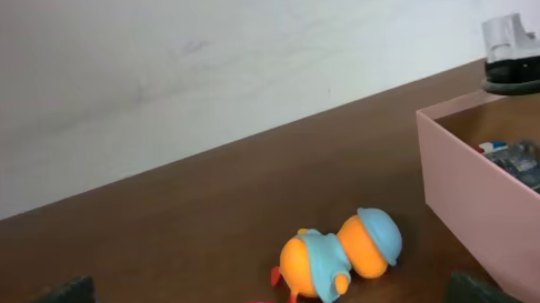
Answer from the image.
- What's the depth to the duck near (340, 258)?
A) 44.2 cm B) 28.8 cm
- B)
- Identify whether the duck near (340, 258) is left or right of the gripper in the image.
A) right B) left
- A)
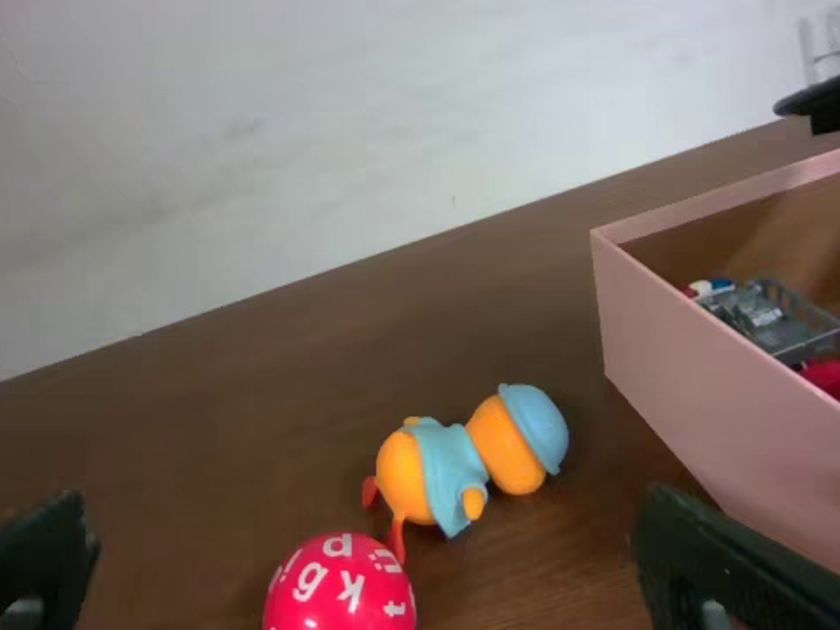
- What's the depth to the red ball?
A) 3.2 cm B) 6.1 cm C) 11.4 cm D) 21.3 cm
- D)
